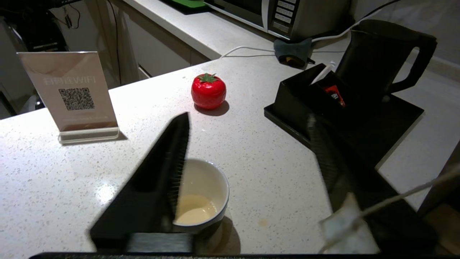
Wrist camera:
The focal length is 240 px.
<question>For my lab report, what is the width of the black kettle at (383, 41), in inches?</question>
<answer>7.1 inches wide.</answer>
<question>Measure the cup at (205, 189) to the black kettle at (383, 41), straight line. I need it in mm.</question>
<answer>Approximately 455 millimetres.</answer>
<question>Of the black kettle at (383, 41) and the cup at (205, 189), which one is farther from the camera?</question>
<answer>the black kettle</answer>
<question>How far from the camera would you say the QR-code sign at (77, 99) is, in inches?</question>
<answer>The camera is 15.5 inches from the QR-code sign at (77, 99).</answer>
